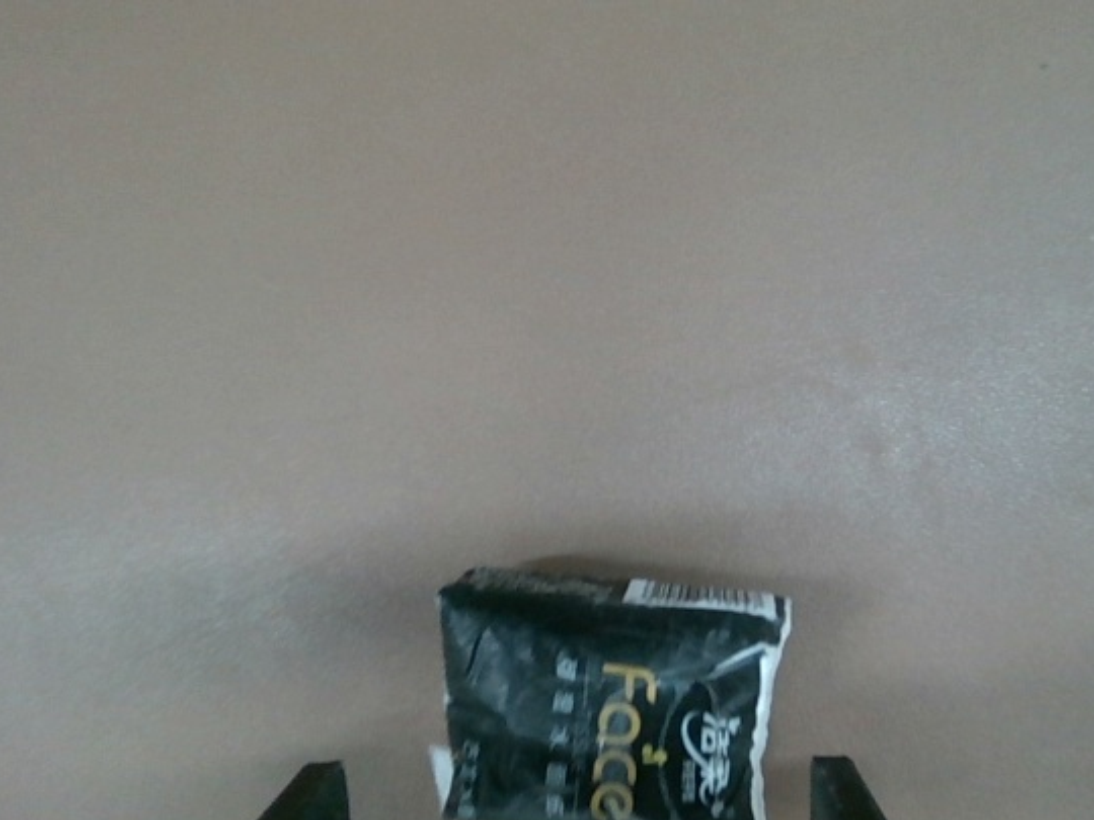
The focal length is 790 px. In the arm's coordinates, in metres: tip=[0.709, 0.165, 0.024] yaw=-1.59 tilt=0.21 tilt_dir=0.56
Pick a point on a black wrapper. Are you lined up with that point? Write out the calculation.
Black wrapper: at (610, 713)
Going straight down, the gripper lands at: (581, 774)
Offset right in the picture: about 0.007 m
Offset up in the picture: about 0.014 m
Picture right, in the arm's axes = (cos(yaw), sin(yaw)) = (cos(-1.59), sin(-1.59)) = (-0.019, -1.000)
Picture up, in the arm's axes = (-sin(yaw), cos(yaw)) = (1.000, -0.019)
Move = offset right * picture right + offset up * picture up = 0.007 * (-0.019, -1.000) + 0.014 * (1.000, -0.019) = (0.014, -0.007) m
Target = tip + move = (0.709, 0.165) + (0.014, -0.007) = (0.723, 0.158) m
Distance to move = sqrt(0.014^2 + (-0.007)^2) = 0.016 m
Lined up (within 0.02 m)? 0.016 < 0.02, so yes
